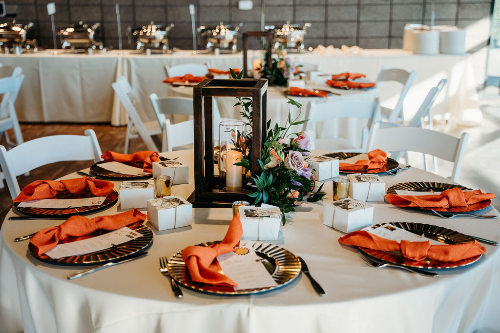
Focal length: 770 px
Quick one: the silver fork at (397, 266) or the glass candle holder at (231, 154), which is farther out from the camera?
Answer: glass candle holder
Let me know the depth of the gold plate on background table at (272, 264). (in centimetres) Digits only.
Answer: 188.5
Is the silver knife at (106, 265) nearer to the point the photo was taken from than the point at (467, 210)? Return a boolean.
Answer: true
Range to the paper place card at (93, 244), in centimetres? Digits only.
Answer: 198.3
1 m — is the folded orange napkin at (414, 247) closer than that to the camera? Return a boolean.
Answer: false
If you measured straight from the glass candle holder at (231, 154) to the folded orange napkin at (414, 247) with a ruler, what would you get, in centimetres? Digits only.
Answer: 61.6
